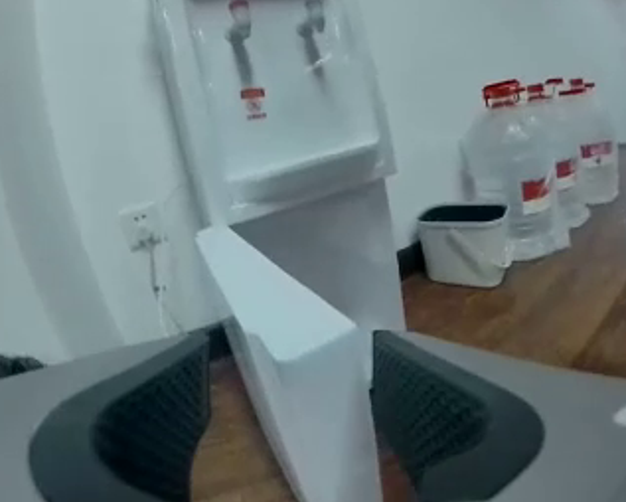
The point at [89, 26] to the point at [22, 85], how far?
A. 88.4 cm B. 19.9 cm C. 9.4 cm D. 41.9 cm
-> B.
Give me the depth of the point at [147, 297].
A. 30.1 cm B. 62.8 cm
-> B.
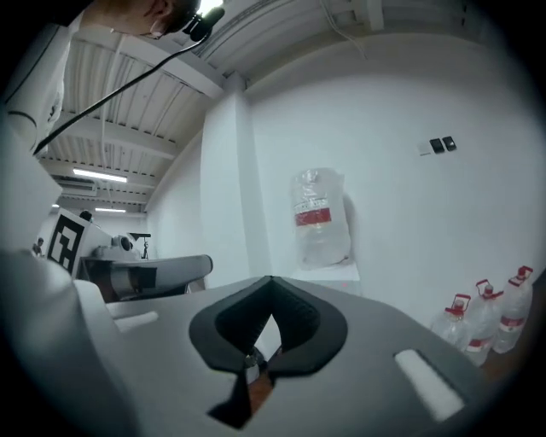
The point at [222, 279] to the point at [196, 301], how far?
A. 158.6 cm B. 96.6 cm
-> B.
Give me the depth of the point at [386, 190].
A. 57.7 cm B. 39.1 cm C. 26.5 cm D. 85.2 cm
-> A.
